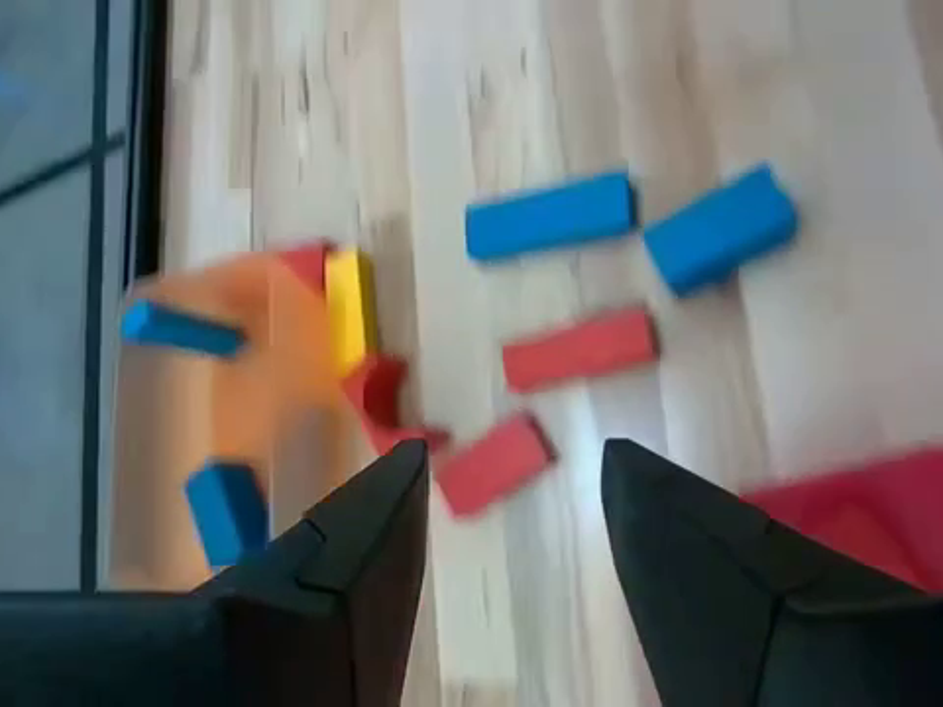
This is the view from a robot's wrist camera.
> If someone at the camera is told to take the leftmost of the two, which do they pick, the red block at (606, 344) or the yellow block at (348, 268)?
The yellow block
> After rotating the photo 90 degrees counterclockwise, is the red block at (606, 344) lower or higher than the yellow block at (348, 268)?
Higher
> If your eyes travel down the frame, which of the red block at (606, 344) or the blue block at (570, 215) is the final one they meet?
The red block
> If the arm jogs its gripper a bit to the left in the camera image, does that move it away from or toward the blue block at (570, 215)?
Away from
